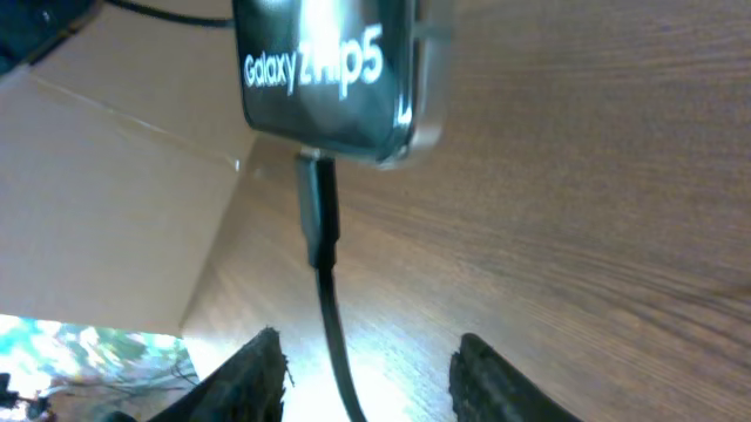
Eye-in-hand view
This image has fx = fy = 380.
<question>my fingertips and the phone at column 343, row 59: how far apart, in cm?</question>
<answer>6.9</answer>
